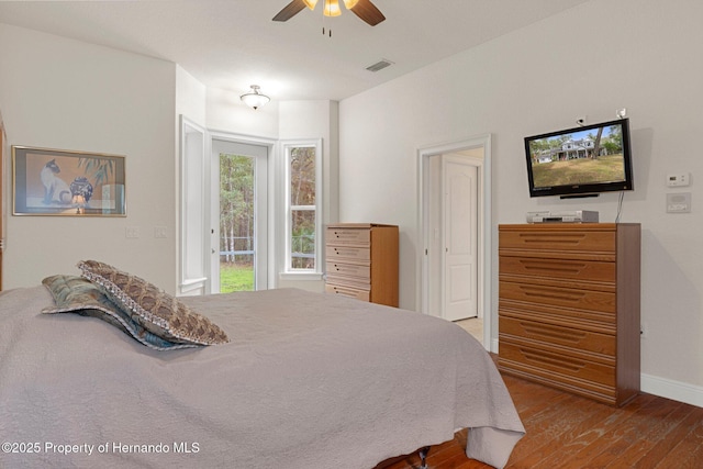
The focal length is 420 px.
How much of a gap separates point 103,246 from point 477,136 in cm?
378

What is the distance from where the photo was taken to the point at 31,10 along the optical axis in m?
3.40

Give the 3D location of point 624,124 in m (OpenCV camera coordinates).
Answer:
(1.87, -0.75, 2.87)

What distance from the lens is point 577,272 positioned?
115 inches

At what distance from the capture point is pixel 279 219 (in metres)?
5.80

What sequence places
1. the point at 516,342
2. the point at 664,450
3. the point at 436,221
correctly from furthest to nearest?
the point at 436,221, the point at 516,342, the point at 664,450

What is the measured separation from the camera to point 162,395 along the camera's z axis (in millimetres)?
1146

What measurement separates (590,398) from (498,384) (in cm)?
139

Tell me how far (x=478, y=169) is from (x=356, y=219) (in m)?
1.81

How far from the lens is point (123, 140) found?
4.19 m

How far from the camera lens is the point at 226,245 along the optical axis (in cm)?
557

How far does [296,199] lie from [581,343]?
399cm

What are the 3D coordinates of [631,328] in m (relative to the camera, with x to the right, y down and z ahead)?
(1.92, 0.65, 2.88)

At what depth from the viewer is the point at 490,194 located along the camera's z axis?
3.93m

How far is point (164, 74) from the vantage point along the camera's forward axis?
440cm

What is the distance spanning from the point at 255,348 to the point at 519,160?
10.2 feet

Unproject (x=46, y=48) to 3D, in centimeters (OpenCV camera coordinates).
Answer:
(-276, -168, 380)

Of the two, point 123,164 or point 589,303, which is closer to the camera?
point 589,303

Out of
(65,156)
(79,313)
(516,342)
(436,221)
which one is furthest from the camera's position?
(436,221)

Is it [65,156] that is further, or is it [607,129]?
[65,156]

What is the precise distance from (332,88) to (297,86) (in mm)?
438

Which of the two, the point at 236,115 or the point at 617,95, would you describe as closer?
the point at 617,95

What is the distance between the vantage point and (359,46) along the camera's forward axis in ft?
13.3
